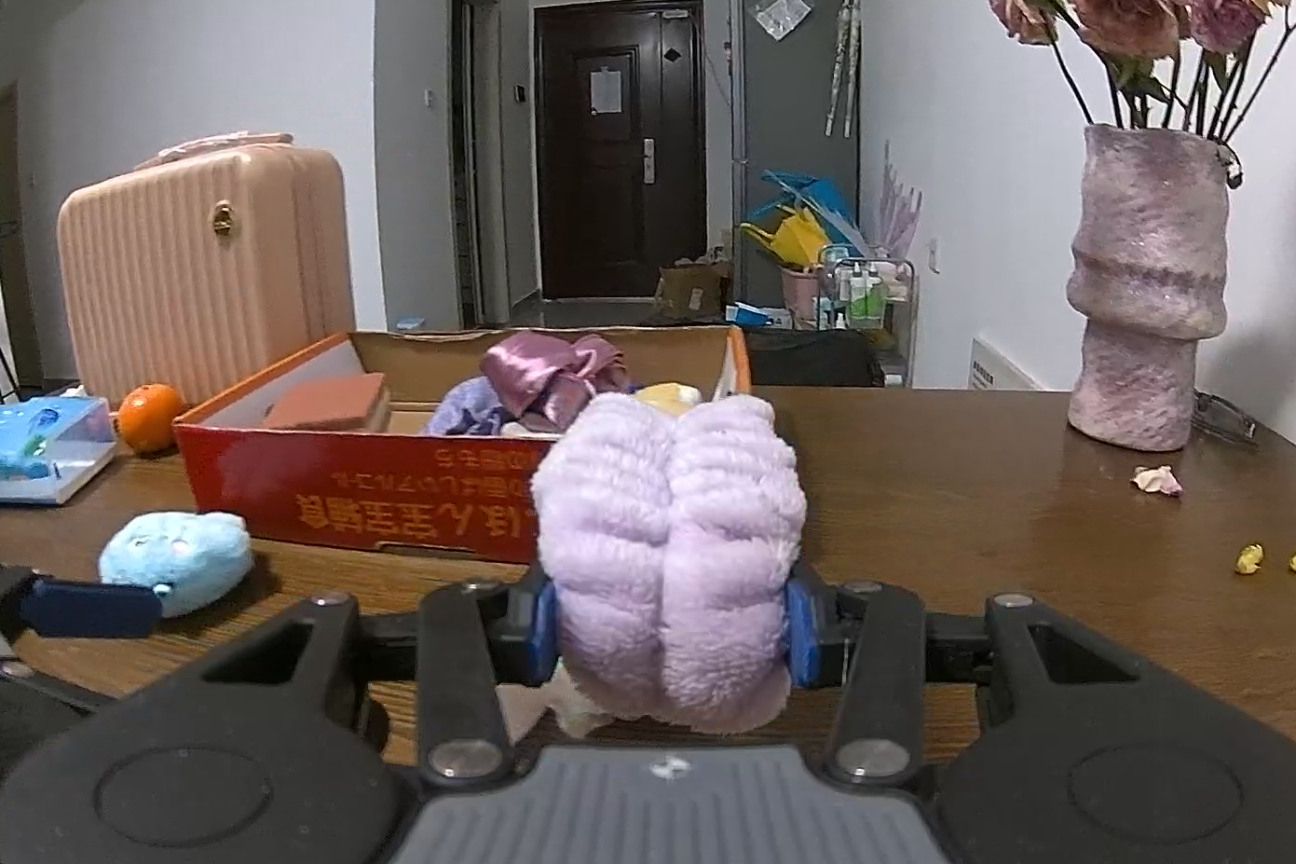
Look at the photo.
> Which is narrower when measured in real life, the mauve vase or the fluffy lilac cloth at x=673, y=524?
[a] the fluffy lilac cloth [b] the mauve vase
a
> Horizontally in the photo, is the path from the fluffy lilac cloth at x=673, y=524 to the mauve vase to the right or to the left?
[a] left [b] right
b
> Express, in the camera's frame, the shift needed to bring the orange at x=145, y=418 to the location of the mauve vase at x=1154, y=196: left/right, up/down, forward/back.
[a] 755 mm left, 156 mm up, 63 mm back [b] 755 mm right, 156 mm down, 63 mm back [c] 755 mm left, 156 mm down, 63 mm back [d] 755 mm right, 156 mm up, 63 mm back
d
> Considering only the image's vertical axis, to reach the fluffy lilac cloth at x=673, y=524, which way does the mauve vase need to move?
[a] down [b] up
a
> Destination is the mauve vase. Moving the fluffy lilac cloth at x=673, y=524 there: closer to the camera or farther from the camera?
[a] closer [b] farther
b
